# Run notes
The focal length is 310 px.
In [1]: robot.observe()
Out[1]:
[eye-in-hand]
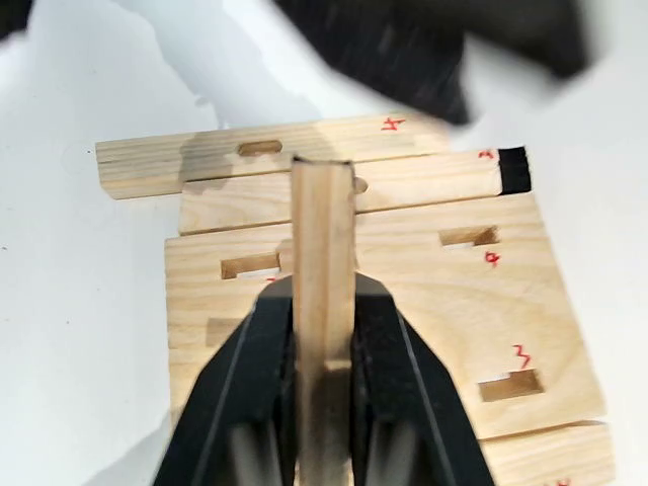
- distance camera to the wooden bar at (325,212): 6.1 cm.
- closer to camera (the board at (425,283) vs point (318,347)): Point (318,347).
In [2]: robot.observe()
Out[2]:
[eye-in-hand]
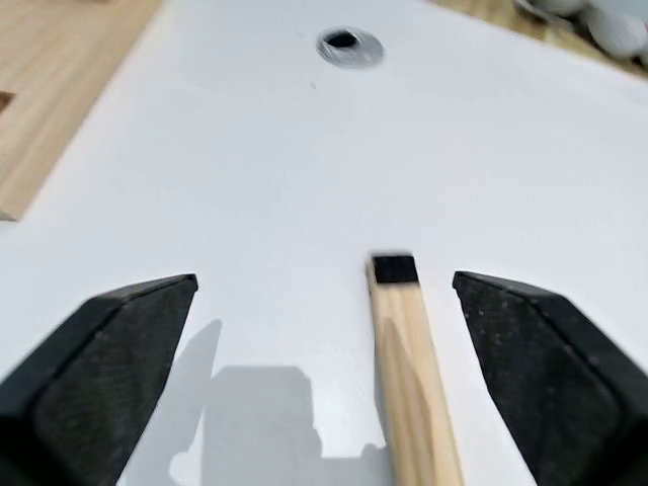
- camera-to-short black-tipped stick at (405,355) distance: 14.1 cm.
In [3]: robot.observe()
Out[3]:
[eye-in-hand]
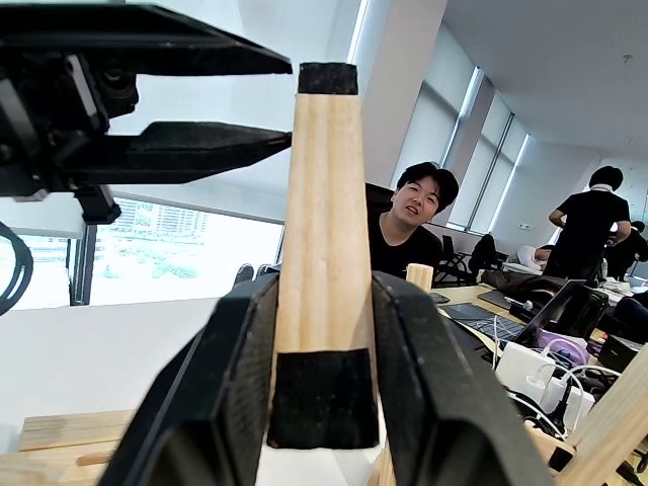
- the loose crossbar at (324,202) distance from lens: 10.8 cm.
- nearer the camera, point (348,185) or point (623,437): Point (348,185).
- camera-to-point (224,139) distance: 13.9 cm.
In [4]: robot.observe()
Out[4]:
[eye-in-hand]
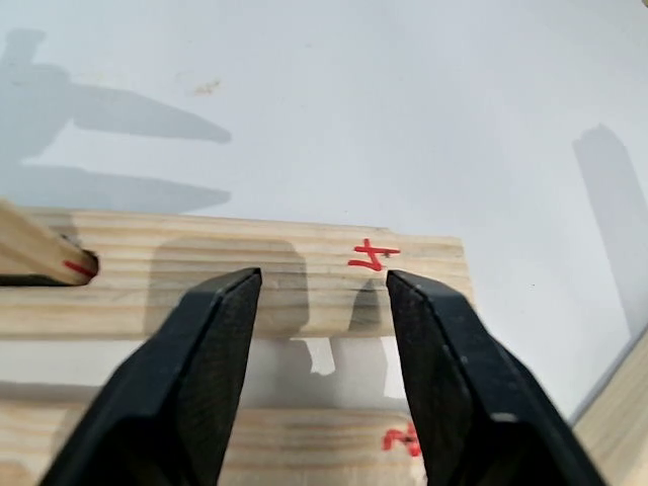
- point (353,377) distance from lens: 11.9 cm.
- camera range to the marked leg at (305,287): 11.3 cm.
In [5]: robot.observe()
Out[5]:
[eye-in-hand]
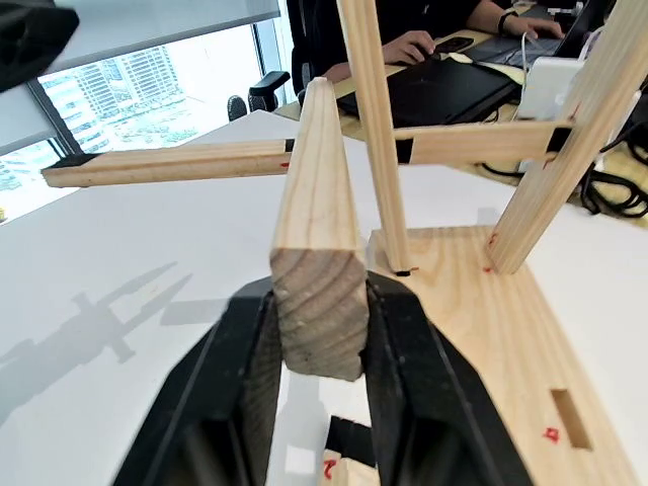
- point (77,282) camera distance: 34.8 cm.
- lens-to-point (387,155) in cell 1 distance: 20.3 cm.
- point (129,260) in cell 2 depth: 15.5 cm.
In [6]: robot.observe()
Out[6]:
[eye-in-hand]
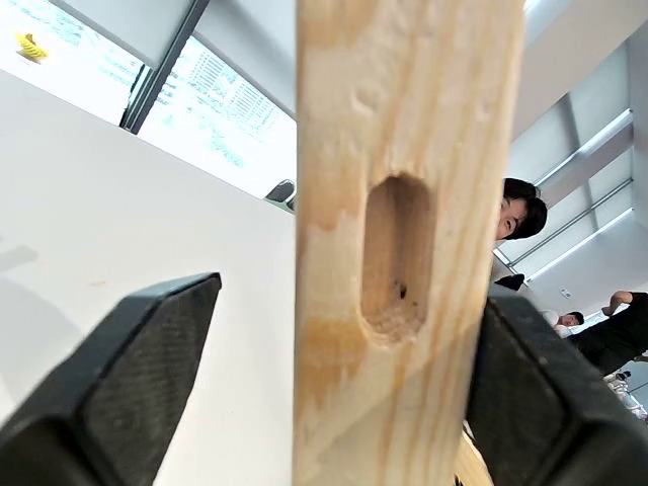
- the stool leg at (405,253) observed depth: 7.1 cm.
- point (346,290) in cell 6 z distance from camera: 6.5 cm.
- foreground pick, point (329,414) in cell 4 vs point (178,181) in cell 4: Point (329,414) in cell 4.
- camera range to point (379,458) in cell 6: 7.6 cm.
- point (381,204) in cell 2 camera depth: 18.7 cm.
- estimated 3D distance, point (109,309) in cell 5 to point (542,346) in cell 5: 39.0 cm.
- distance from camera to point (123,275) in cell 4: 10.3 cm.
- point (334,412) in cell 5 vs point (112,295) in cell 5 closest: Point (334,412) in cell 5.
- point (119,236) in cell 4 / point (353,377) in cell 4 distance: 9.9 cm.
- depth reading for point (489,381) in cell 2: 8.1 cm.
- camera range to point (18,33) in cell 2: 18.8 cm.
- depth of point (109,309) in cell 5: 31.7 cm.
